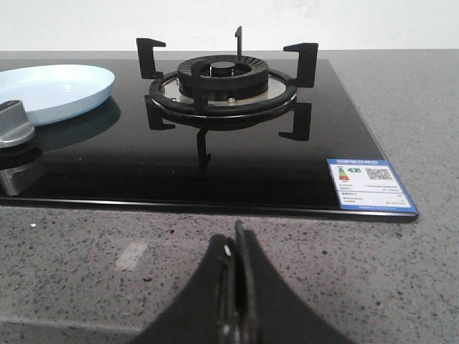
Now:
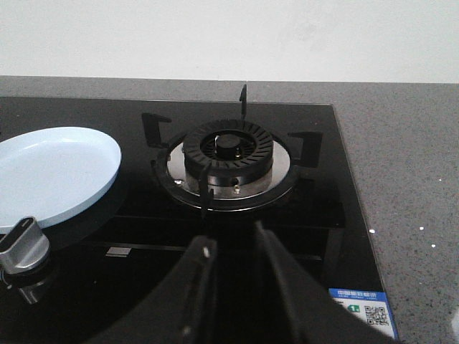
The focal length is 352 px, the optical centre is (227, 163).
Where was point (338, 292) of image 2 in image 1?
[336, 161]
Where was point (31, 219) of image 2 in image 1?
[17, 101]
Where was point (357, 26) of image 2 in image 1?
out of view
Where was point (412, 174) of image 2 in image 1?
[409, 98]
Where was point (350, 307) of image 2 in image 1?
[350, 169]
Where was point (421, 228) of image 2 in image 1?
[422, 128]
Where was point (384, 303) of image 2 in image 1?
[387, 166]
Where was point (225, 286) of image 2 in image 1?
[218, 160]
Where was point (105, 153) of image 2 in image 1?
[99, 83]
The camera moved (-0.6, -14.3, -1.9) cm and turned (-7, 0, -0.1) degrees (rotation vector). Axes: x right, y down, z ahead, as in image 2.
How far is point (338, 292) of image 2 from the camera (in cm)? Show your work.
In image 1: (336, 161)
Lens distortion: small
With the camera's turn undone = (336, 161) rotated by (7, 0, 0.1) degrees = (337, 118)
Parallax in y = 118 − 292 = -174 px
Pixels from centre = 118 − 163 = -45 px
Depth = (focal length × move down − pixels from centre × move ahead) ÷ parallax = (352 × (-14.3) − (-45) × (-1.9)) ÷ (-174) = (-5033.6 − 85.5) ÷ (-174) = -5119.1 ÷ (-174) = 29.4 cm
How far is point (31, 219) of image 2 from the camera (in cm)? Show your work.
In image 1: (17, 101)
Lens distortion: small
With the camera's turn undone = (17, 101) rotated by (7, 0, 0.1) degrees = (11, 55)
Parallax in y = 55 − 219 = -164 px
Pixels from centre = 55 − 163 = -108 px
Depth = (focal length × move down − pixels from centre × move ahead) ÷ parallax = (352 × (-14.3) − (-108) × (-1.9)) ÷ (-164) = (-5033.6 − 205.2) ÷ (-164) = -5238.8 ÷ (-164) = 31.9 cm
